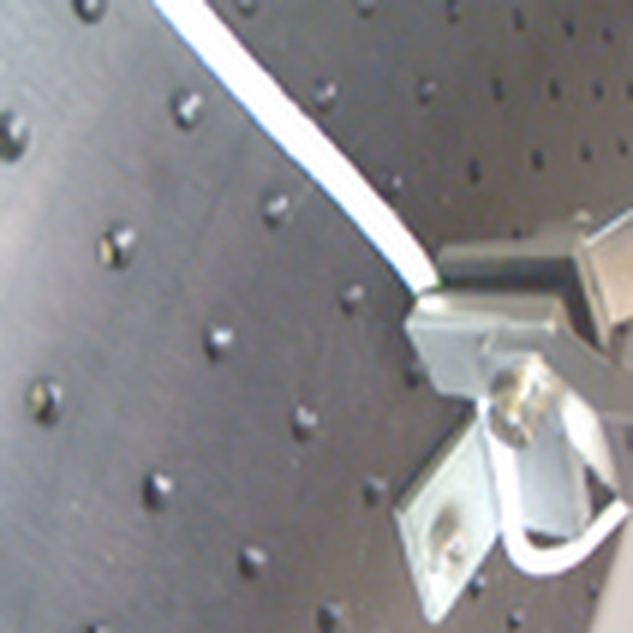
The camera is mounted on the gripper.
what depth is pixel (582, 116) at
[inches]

8.3 inches.

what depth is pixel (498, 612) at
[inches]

7.0 inches.

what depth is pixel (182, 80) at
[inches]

4.6 inches.

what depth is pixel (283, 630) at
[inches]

5.1 inches.

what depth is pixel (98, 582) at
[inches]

4.1 inches.

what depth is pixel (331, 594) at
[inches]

5.4 inches.

